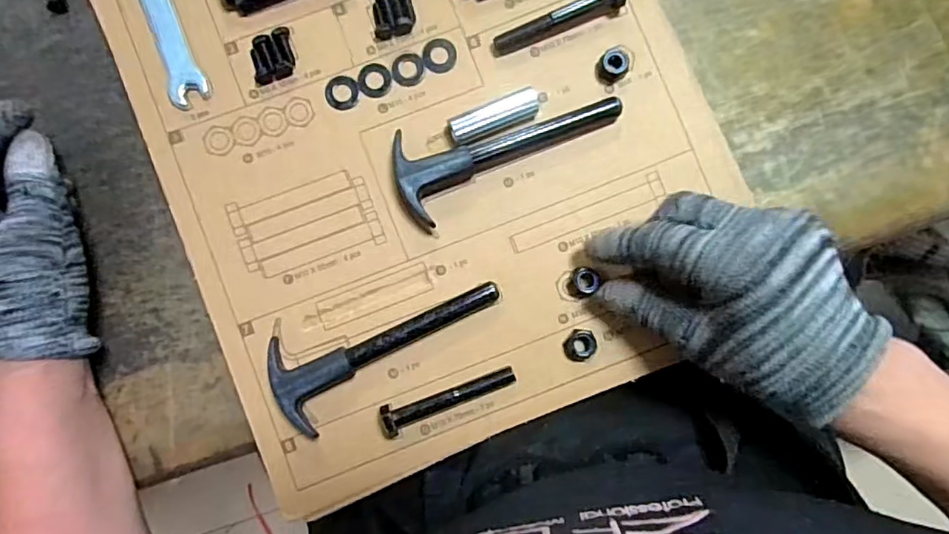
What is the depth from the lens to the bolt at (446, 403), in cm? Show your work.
Edges: (381, 427), (510, 367)
Actual size across the line of sight ≈ 7.7 cm
Size in the image = √((510 − 381)² + (427 − 367)²) = 142 px
Focal length ≈ 570 px
Depth = focal length × actual size ÷ size in the image = 570 × 7.7 ÷ 142 = 30.9 cm
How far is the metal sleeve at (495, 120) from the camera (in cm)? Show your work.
Edges: (448, 136), (543, 98)
Actual size across the line of sight ≈ 5.7 cm
Size in the image = √((543 − 448)² + (136 − 98)²) = 102 px
Depth = focal length × actual size ÷ size in the image = 570 × 5.7 ÷ 102 = 31.9 cm
